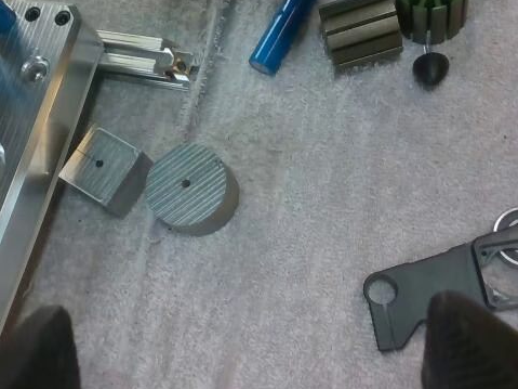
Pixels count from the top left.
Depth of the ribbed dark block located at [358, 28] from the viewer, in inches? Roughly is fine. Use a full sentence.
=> The ribbed dark block located at [358, 28] has a depth from the camera of 15 inches.
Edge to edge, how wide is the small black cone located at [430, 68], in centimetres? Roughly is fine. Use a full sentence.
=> The true width of the small black cone located at [430, 68] is 2 centimetres.
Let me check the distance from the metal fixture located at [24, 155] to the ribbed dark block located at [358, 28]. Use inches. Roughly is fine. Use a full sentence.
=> The real-world distance between the metal fixture located at [24, 155] and the ribbed dark block located at [358, 28] is approximately 8 inches.
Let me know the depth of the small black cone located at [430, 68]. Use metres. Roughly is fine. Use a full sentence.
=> The depth of the small black cone located at [430, 68] is 0.38 metres.
